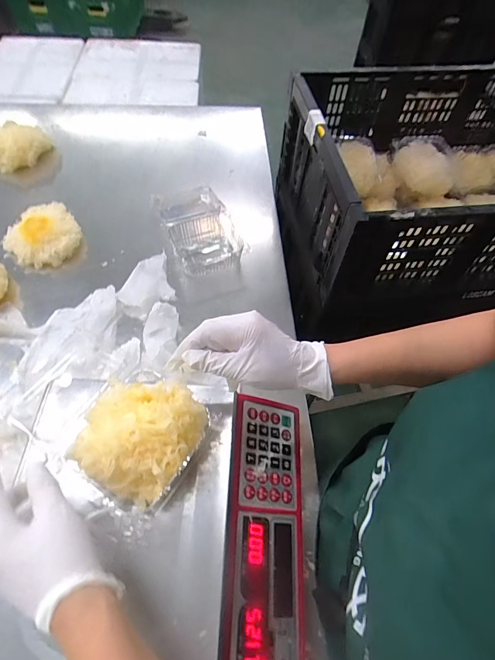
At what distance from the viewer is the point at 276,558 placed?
39.8cm

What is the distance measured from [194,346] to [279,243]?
1.527 ft

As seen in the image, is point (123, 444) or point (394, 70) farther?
point (394, 70)

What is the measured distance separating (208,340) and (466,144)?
0.843m

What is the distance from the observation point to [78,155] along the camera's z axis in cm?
94.4

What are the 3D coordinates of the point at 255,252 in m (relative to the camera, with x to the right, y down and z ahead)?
(0.016, -0.147, 0.697)

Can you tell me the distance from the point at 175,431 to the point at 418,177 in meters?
0.667

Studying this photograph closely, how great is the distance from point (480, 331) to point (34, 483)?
420mm

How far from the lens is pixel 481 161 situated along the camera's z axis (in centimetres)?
82.2

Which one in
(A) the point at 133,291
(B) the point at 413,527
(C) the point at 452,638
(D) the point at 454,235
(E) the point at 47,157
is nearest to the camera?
(C) the point at 452,638

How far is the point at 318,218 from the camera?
0.651m

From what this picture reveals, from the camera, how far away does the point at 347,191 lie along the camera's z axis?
55.9 cm

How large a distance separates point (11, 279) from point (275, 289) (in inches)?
19.02

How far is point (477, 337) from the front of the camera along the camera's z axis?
352mm

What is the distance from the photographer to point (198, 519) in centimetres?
36.3

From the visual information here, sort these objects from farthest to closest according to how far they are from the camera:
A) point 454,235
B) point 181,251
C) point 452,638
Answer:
point 181,251 → point 454,235 → point 452,638

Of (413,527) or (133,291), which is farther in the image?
(133,291)

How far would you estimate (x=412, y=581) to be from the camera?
0.194 m

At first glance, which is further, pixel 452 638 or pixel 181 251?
pixel 181 251

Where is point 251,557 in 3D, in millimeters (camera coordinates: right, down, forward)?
(5, 239, 385)

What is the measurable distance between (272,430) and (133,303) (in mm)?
326

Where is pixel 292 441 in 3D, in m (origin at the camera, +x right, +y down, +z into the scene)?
(0.058, 0.143, 0.471)

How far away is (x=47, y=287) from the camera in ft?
2.175
